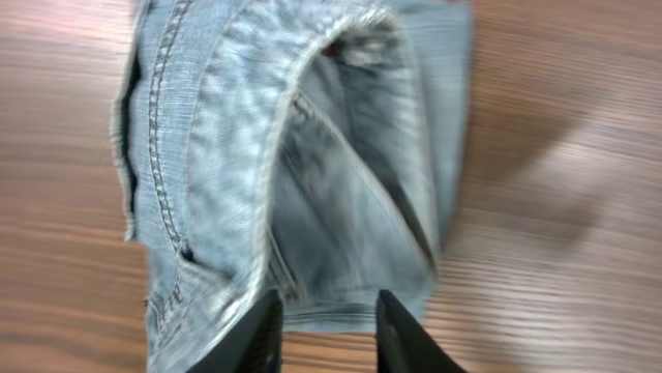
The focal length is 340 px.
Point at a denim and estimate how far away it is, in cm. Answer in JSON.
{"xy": [334, 99], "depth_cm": 24.3}
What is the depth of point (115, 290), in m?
0.27
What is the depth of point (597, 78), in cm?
25.3
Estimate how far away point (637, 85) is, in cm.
25.6
